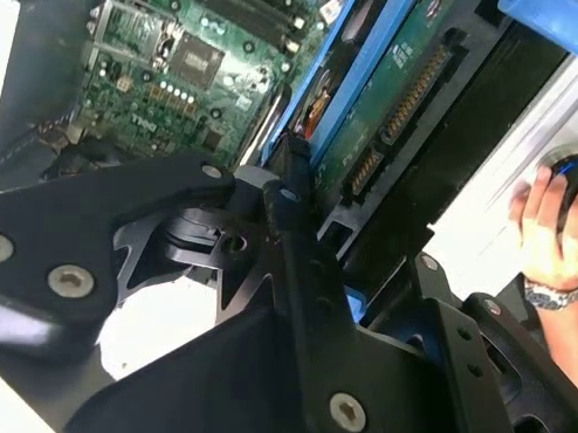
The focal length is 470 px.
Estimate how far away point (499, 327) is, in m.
0.11
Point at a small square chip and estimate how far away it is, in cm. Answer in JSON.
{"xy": [197, 61], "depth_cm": 44.1}
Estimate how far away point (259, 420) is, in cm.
6.4
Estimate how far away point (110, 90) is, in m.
0.46
